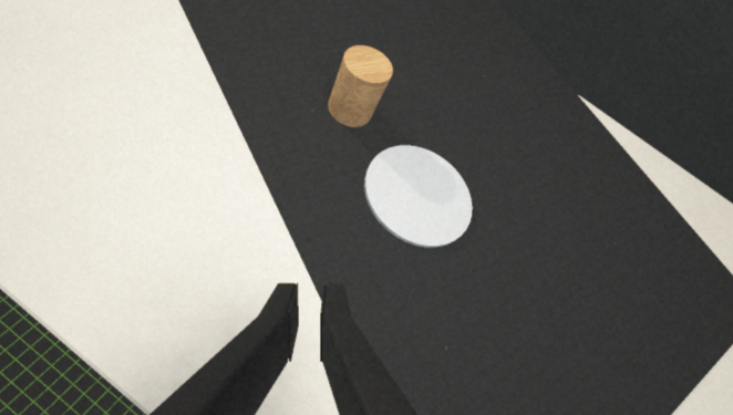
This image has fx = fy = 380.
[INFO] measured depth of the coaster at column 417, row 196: 342 mm
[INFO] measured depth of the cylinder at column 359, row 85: 319 mm
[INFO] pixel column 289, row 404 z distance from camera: 235 mm
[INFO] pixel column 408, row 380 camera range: 265 mm
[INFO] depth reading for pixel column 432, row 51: 462 mm
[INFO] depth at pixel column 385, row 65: 331 mm
